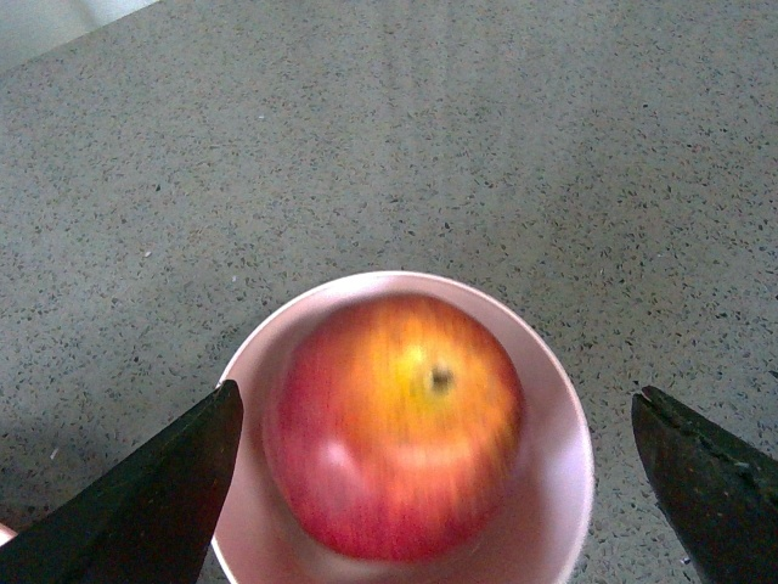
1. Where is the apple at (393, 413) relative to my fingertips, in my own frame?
left: 0.8 centimeters, down: 1.3 centimeters, forward: 1.1 centimeters
